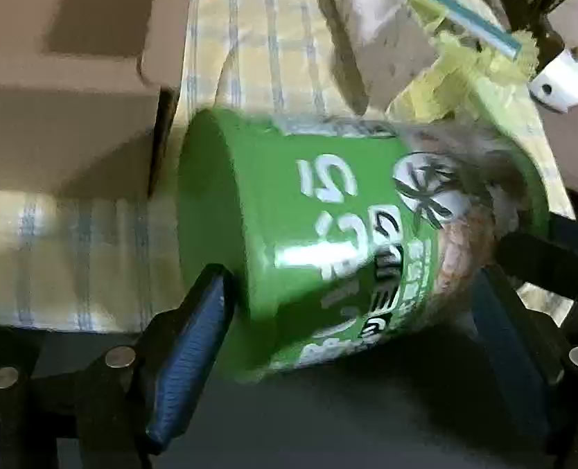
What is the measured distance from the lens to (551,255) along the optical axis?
141 mm

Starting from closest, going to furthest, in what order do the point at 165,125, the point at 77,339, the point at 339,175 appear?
the point at 339,175 < the point at 165,125 < the point at 77,339

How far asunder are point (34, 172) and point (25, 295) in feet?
0.184

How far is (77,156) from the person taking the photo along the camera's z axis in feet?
0.506

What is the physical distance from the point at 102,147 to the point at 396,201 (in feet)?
0.359

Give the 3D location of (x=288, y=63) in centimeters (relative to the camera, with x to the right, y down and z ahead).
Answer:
(-0.2, -11.7, 27.9)

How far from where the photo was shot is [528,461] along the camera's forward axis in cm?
23.3

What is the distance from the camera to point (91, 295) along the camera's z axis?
18.2 centimetres

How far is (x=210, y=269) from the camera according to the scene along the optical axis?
118mm

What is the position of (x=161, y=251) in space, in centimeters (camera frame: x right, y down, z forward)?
(-6.2, 0.9, 20.1)

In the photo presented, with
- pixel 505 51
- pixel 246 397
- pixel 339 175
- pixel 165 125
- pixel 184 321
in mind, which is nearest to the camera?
pixel 184 321

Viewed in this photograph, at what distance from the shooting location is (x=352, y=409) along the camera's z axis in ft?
0.694

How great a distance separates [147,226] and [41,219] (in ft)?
0.178

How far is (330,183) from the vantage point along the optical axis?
0.125 meters

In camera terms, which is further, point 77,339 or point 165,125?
point 77,339

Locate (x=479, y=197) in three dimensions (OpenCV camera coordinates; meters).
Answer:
(0.072, -0.012, 0.150)

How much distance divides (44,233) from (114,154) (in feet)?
0.209

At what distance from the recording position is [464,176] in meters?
0.150

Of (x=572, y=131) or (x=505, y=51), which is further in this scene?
(x=572, y=131)

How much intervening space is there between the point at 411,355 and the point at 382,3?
255mm

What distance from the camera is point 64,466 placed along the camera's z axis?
154mm

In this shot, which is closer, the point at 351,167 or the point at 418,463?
the point at 351,167

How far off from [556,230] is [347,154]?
0.119 m
